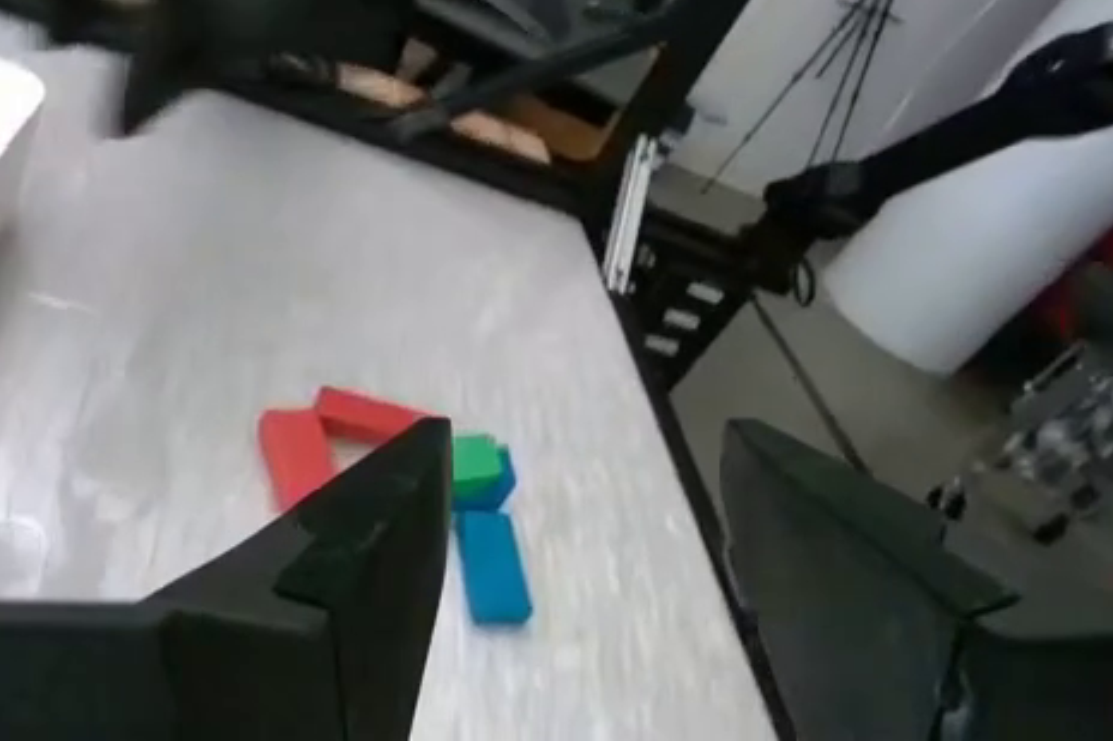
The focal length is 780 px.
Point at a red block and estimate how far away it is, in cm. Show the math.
Pixel: (293, 444)
Endpoints: (268, 463), (327, 446)
Span in the image = √((327 − 268)² + (463 − 446)²) = 61 px
Actual span ≈ 3.2 cm
Depth = focal length × actual span ÷ span in the image = 780 × 3.2 ÷ 61 = 40.9 cm
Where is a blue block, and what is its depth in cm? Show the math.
Pixel: (485, 535)
Endpoints: (483, 511), (503, 624)
Span in the image = √((503 − 483)² + (624 − 511)²) = 115 px
Actual span ≈ 6.2 cm
Depth = focal length × actual span ÷ span in the image = 780 × 6.2 ÷ 115 = 42.1 cm
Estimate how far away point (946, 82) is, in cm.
286.5
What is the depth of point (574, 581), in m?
0.44
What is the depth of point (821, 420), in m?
2.41
